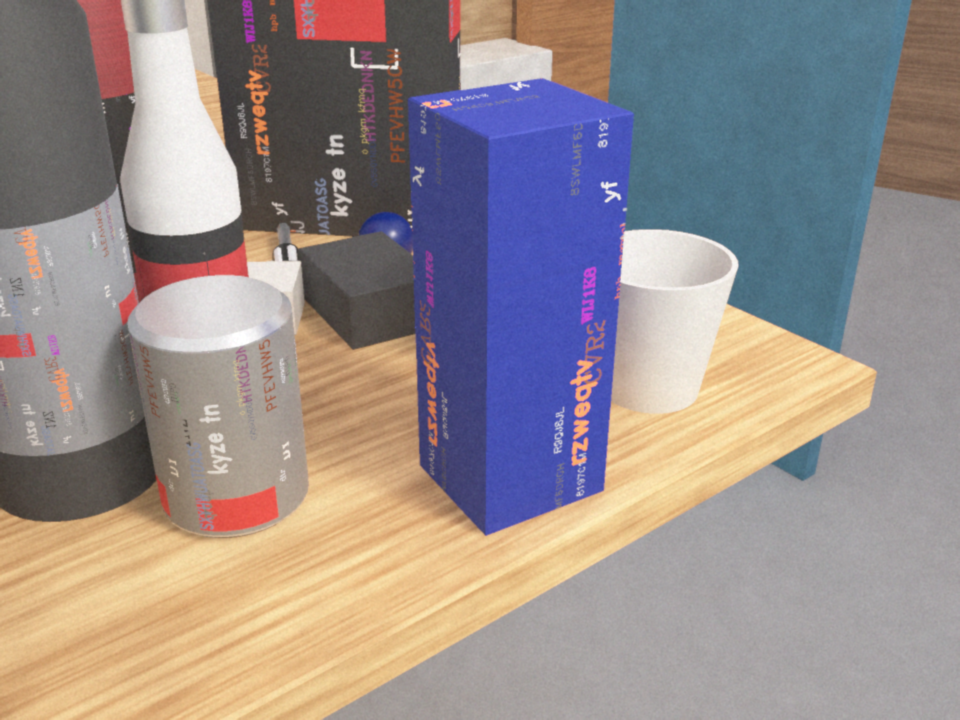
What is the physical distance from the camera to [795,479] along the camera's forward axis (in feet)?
6.408

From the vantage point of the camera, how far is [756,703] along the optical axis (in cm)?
147.3

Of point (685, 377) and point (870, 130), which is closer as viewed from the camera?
point (685, 377)

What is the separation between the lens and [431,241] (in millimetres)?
462

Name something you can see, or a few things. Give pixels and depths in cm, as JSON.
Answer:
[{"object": "box", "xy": [361, 288], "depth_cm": 64.7}]

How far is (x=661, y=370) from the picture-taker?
0.572m

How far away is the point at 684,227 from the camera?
78.10 inches

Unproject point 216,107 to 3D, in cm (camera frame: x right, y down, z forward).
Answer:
(-30.2, -28.9, 115.8)

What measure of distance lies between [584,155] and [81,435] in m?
0.271

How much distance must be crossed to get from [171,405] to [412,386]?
0.628ft

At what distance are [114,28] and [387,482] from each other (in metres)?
0.317

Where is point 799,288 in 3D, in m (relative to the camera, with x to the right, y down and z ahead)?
(0.573, -0.128, 1.810)

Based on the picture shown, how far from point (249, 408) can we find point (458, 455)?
0.105 meters

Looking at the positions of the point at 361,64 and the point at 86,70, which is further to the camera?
the point at 361,64

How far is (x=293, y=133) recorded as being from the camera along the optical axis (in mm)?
787

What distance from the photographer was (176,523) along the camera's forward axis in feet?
1.614

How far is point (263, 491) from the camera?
0.481 metres
